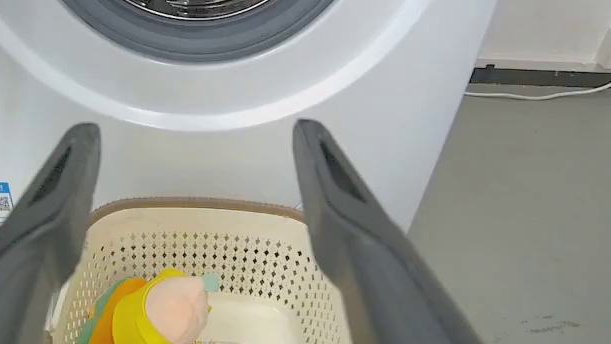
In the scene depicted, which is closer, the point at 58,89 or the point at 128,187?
the point at 58,89

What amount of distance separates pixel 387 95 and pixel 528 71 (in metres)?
0.824

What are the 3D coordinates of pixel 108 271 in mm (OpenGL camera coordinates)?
(-243, -125, -587)

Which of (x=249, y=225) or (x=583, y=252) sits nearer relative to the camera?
(x=249, y=225)

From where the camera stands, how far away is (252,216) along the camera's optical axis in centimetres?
59.9

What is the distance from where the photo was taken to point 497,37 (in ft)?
3.839

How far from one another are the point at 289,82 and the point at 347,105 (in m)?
0.069

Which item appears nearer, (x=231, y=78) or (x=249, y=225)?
(x=231, y=78)

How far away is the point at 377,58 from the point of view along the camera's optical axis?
20.74 inches

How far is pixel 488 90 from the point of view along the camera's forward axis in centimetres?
122.8

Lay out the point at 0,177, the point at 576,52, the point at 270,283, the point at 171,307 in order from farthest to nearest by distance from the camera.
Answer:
the point at 576,52
the point at 270,283
the point at 0,177
the point at 171,307

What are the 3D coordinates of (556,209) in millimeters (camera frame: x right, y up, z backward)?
(419, -60, -935)

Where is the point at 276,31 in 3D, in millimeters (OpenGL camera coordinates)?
(-31, 147, -505)

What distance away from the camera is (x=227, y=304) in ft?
2.134

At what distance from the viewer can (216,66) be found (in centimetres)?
52.1

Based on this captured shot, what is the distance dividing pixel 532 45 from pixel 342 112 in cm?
83.4

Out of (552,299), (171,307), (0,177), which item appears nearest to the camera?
(171,307)

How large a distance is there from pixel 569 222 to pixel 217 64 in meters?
0.683

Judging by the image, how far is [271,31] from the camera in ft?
1.655

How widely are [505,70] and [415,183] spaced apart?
0.715 meters

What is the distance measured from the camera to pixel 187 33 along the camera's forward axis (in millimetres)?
503

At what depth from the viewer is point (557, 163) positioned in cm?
103.9

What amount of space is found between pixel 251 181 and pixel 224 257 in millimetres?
104
